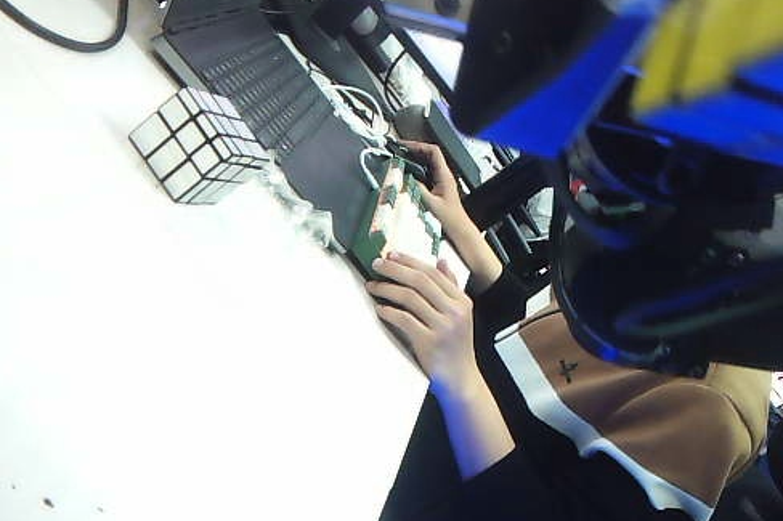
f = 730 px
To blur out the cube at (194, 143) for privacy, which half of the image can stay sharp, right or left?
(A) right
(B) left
(A) right
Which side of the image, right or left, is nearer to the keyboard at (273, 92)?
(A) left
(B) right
(A) left
